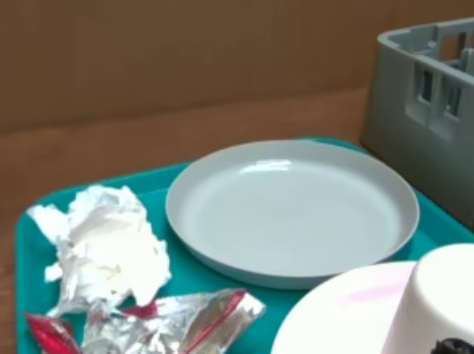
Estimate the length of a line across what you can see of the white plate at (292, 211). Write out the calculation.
Physical size ≈ 18.5 cm
Opposite edges: (168, 214), (418, 214)
Size in pixels = 418 − 168 = 250 px
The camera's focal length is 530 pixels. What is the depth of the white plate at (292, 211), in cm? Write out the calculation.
Depth = focal length × physical size ÷ size in pixels = 530 × 18.5 ÷ 250 = 39.2 cm
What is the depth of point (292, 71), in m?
0.625
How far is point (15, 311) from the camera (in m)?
0.354
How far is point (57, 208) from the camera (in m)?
0.426
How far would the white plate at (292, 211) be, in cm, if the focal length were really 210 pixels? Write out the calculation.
Depth = focal length × physical size ÷ size in pixels = 210 × 18.5 ÷ 250 = 15.5 cm
